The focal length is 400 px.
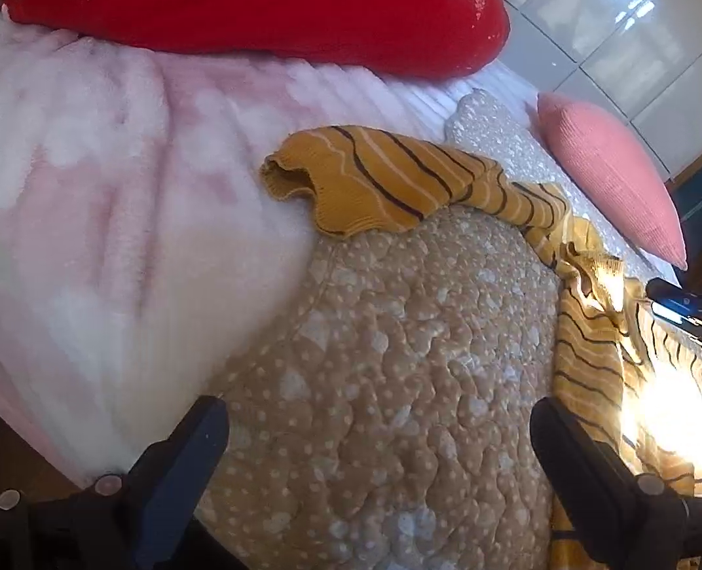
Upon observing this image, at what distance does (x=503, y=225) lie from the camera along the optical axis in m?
0.356

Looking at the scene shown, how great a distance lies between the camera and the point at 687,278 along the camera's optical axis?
2465 millimetres

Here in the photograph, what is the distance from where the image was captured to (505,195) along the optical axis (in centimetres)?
32.3

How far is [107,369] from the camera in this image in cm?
13.7

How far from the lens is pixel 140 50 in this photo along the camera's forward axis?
224 millimetres

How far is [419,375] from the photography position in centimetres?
19.0

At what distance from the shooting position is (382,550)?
0.145m

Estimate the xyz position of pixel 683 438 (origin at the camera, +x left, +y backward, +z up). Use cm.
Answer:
(-39.3, -32.9, -18.5)

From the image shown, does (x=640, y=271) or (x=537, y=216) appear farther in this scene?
(x=640, y=271)

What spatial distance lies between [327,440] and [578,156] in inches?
27.03

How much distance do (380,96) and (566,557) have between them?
0.397 metres

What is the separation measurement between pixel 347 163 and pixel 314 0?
0.459 feet

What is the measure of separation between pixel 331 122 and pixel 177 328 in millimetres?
215

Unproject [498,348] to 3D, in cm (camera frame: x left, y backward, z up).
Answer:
(-9.4, -24.2, -4.1)

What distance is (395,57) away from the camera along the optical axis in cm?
36.8

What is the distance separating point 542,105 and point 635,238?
36.9 cm

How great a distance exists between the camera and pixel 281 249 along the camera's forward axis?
19.2 cm

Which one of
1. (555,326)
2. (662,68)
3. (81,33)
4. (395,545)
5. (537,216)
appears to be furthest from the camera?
(662,68)

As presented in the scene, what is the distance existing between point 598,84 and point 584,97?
0.384ft

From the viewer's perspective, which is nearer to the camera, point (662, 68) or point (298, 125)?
point (298, 125)

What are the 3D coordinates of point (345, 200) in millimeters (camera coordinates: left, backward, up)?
(3, -225, 48)

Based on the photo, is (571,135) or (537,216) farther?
(571,135)

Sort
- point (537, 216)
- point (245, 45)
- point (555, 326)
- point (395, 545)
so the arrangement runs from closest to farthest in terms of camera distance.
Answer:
1. point (395, 545)
2. point (245, 45)
3. point (555, 326)
4. point (537, 216)
